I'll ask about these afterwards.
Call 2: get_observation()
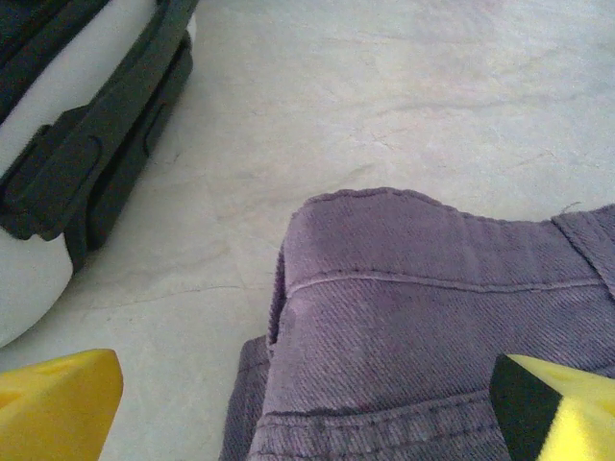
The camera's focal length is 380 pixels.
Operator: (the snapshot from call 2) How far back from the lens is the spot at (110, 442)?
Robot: 5.7 inches
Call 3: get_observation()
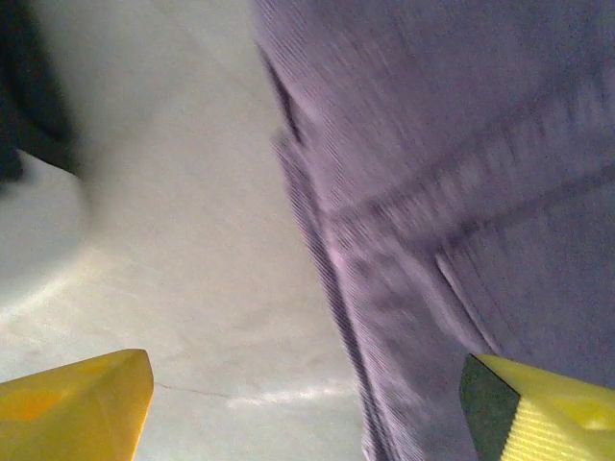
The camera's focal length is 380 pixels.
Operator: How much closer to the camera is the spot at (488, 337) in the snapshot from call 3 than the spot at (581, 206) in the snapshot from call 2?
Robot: 1.4 inches
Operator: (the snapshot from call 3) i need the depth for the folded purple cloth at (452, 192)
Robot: 5.8 inches
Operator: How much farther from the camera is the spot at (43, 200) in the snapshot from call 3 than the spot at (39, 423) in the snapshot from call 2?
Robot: 5.3 inches
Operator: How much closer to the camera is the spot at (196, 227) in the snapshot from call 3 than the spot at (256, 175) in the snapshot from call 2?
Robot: 1.8 inches
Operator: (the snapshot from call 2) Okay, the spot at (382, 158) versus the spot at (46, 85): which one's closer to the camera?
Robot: the spot at (46, 85)
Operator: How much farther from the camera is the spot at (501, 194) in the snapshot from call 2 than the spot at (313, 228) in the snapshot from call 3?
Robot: 1.3 inches
